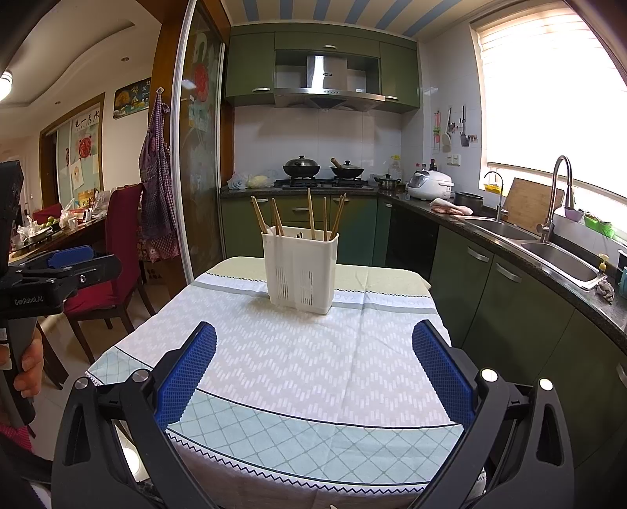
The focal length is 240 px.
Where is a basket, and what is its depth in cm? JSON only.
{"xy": [299, 266], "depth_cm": 45.0}
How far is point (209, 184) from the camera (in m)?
1.595
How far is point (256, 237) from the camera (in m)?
1.939
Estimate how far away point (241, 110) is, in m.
1.971
